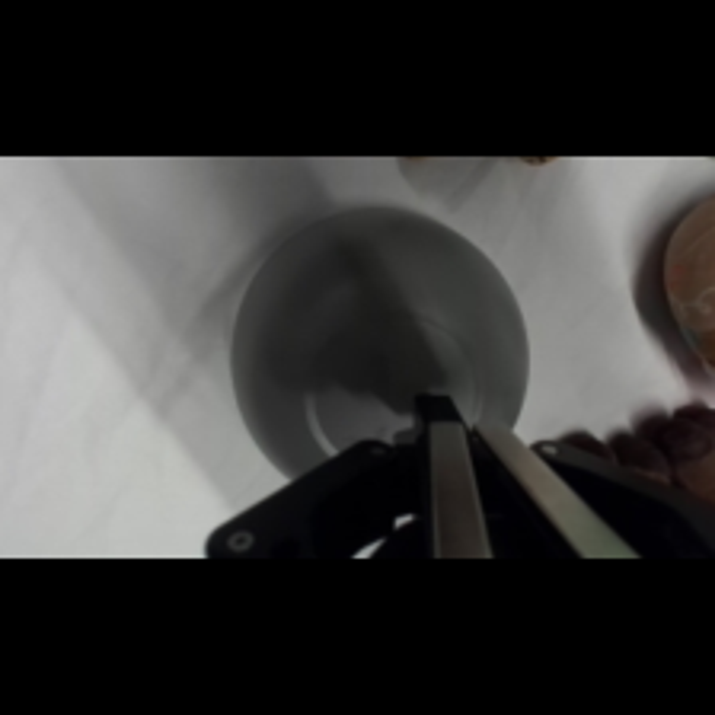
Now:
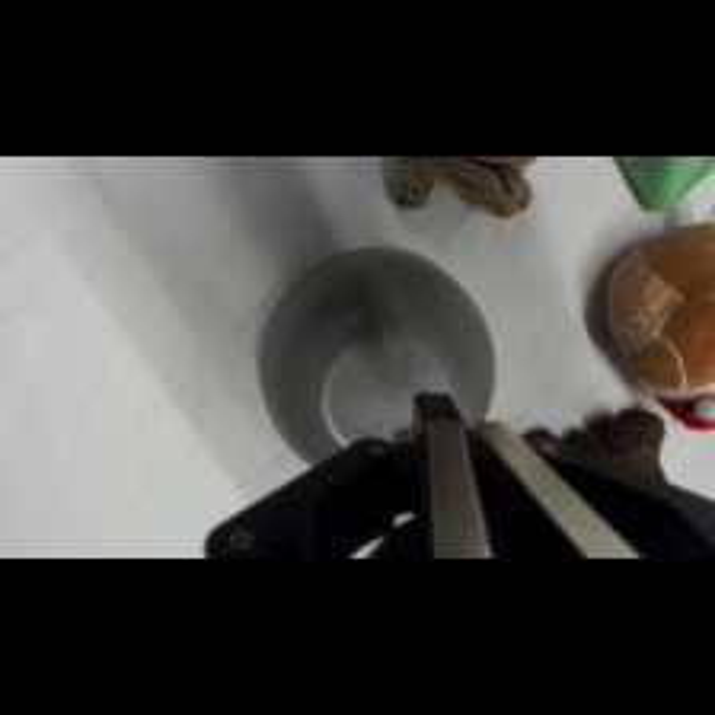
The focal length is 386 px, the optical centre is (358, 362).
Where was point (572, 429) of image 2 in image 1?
[619, 432]
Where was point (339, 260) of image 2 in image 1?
[330, 221]
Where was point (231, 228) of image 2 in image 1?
[196, 186]
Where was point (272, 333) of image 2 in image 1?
[248, 315]
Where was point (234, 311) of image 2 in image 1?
[204, 290]
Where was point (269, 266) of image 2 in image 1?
[245, 233]
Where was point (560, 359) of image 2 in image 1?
[604, 345]
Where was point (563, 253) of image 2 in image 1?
[609, 213]
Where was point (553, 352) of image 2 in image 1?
[596, 337]
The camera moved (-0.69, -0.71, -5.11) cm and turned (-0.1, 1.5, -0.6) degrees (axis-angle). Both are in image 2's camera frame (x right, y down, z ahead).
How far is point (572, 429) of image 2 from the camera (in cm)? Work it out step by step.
Match in image 1: (619, 432)
Lens distortion: small
Corrected for the turn = (619, 432) rotated by (0.1, -1.5, 0.6) degrees = (604, 433)
Disparity in x = 604 - 572 = 32 px
Pixels from centre = 604 - 358 = 246 px
Depth = (focal length · move right - pixels from centre · move ahead) / disparity = (386 · (-0.69) - 246 · (-5.11)) / 32 = (-266.34 - (-1257.06)) / 32 = 990.72 / 32 = 31.0 cm
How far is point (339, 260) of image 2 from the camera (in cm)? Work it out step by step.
Match in image 1: (330, 221)
Lens distortion: small
Corrected for the turn = (330, 221) rotated by (0.1, -1.5, 0.6) degrees = (321, 220)
Disparity in y = 220 - 260 = -40 px
Pixels from centre = 220 - 362 = -142 px
Depth = (focal length · move down - pixels from centre · move ahead) / disparity = (386 · (-0.71) - (-142) · (-5.11)) / (-40) = (-274.06 - 725.62) / (-40) = -999.68 / (-40) = 25.0 cm
